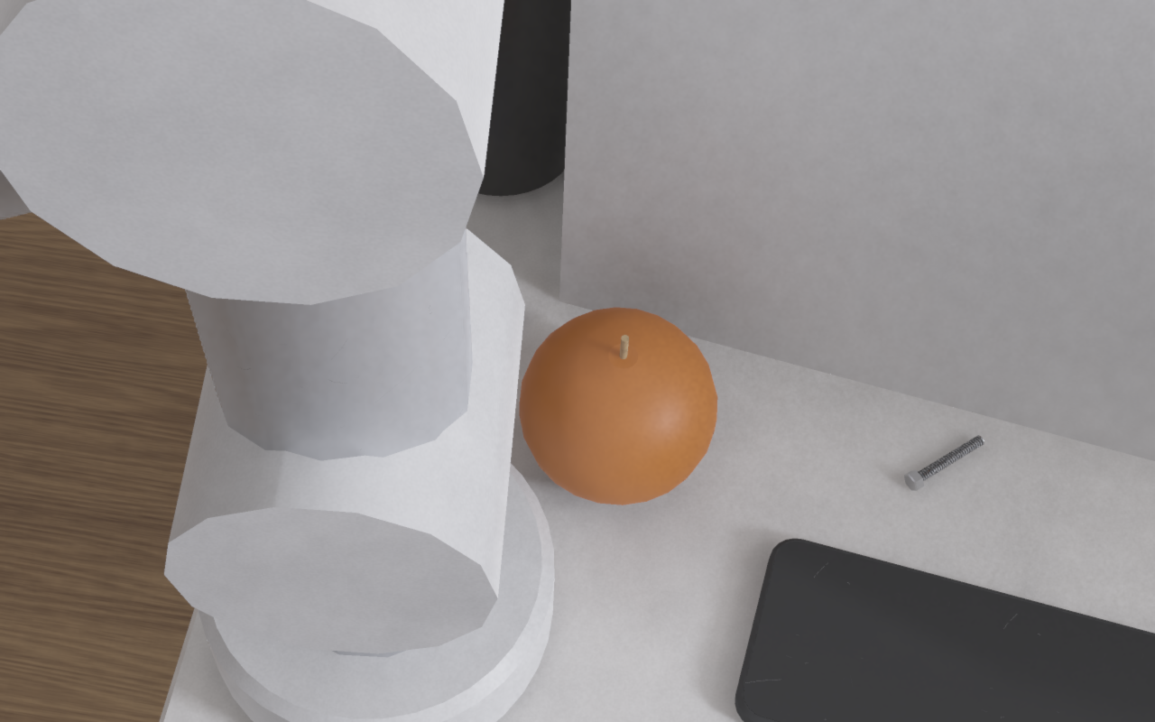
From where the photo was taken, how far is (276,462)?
1.277ft

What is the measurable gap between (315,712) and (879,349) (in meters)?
0.23

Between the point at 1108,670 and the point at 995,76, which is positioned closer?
the point at 995,76

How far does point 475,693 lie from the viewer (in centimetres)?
48.6

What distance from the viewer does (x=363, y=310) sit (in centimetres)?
34.1

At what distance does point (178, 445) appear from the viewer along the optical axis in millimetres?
1479

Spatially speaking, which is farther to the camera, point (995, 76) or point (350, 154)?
point (995, 76)

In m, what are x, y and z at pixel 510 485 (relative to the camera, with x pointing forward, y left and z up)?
(0.523, 0.022, -0.040)

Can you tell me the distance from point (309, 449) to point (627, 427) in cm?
15.1

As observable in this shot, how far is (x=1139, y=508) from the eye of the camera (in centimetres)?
56.6

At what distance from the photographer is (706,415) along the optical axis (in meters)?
0.53

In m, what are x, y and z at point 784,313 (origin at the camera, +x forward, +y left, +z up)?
(0.571, -0.073, 0.017)

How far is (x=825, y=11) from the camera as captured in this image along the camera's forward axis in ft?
1.49

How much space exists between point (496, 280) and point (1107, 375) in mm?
227

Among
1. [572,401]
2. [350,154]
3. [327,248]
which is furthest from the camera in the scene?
[572,401]

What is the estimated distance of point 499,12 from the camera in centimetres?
29.5

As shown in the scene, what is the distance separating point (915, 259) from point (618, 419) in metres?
0.11
